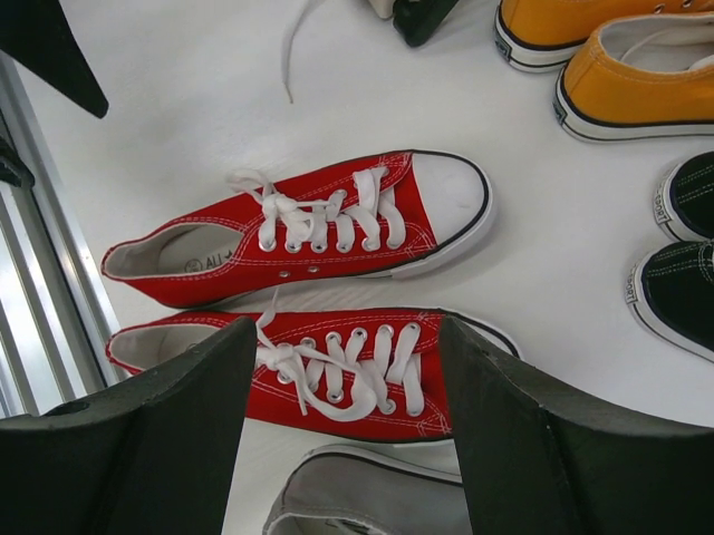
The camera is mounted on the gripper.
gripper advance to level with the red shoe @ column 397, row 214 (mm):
121
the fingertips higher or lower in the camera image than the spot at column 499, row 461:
higher
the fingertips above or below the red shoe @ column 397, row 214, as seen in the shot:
below
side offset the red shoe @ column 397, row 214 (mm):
right 29
